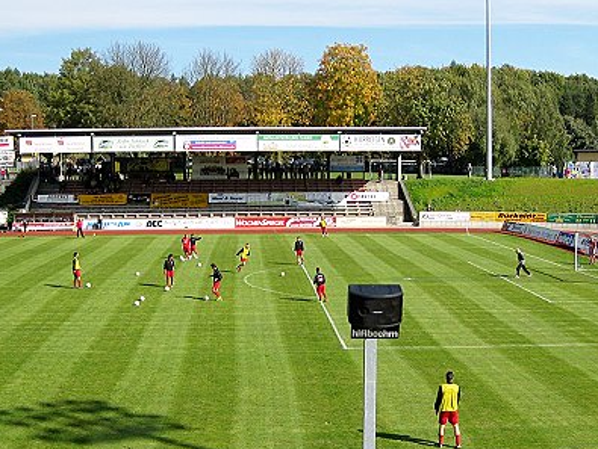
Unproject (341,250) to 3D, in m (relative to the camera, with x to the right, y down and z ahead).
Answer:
(2.40, 1.46, 51.32)

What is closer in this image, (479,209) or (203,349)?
(203,349)

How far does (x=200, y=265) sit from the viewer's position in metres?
44.4

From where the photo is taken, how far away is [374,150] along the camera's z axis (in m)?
69.9

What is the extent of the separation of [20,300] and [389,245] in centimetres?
2548

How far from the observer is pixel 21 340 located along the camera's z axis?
27346 millimetres

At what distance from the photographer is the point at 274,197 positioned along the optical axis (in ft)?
243

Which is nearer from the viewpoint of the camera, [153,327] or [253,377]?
[253,377]

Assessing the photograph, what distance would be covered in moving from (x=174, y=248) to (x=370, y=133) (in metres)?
22.9

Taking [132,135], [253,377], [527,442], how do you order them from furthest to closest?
[132,135] > [253,377] > [527,442]

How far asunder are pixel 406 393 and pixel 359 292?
1315cm

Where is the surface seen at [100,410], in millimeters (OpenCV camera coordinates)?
(-4542, 4262, 20499)

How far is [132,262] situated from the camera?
46099mm

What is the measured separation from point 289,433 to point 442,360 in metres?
7.33

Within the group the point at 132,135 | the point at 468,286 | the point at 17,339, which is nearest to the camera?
the point at 17,339

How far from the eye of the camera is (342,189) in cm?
7548

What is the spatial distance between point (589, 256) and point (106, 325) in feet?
89.5

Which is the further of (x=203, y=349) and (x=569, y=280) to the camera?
(x=569, y=280)

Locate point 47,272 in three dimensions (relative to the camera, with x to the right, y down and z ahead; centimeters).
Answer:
(-1173, 226, 4202)

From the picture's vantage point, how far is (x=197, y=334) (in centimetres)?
2829

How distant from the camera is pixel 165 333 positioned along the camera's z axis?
1120 inches

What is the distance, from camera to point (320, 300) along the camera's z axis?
34111 mm

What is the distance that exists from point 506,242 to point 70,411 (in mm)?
40834
